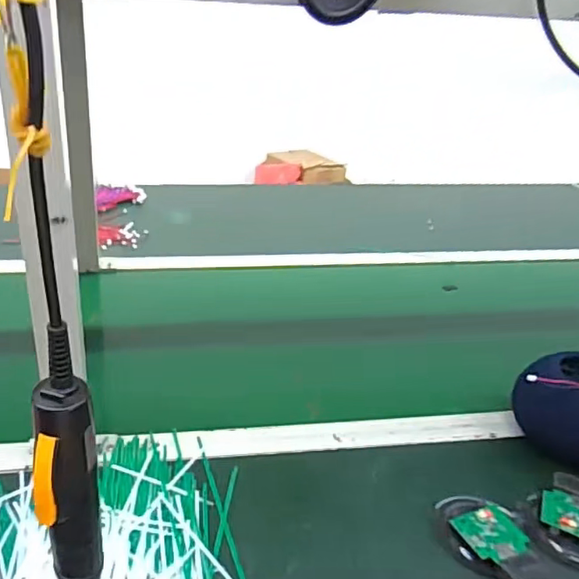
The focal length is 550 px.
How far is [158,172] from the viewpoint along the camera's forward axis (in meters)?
2.674

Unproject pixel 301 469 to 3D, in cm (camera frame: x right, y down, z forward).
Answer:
(1.0, 19.9, 60.5)

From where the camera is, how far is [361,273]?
106.7cm

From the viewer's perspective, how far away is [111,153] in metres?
2.546

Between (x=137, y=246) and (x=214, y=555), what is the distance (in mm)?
662

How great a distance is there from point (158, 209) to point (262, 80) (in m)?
1.759

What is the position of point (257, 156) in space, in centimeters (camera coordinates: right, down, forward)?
(-18.3, -66.6, 279.5)

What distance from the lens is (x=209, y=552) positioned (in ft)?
1.631

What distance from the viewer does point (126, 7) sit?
7.885 feet

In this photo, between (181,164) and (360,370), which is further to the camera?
(181,164)

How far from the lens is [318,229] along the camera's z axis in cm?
120.7

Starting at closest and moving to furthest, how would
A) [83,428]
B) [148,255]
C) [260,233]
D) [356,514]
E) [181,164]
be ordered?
[83,428] < [356,514] < [148,255] < [260,233] < [181,164]

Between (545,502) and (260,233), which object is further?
(260,233)

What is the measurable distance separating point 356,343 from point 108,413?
50.9 cm

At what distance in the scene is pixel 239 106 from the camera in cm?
273.0

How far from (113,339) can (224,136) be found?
6.390 ft

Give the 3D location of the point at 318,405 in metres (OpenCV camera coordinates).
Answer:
(0.051, 0.235, 1.116)

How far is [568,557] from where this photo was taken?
573 mm

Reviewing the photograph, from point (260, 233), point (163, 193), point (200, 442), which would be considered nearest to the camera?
point (200, 442)

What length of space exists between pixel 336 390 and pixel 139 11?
6.841 feet

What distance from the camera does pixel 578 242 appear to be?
1335 mm

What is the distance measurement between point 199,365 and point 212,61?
198.1 centimetres

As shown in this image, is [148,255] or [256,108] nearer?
[148,255]
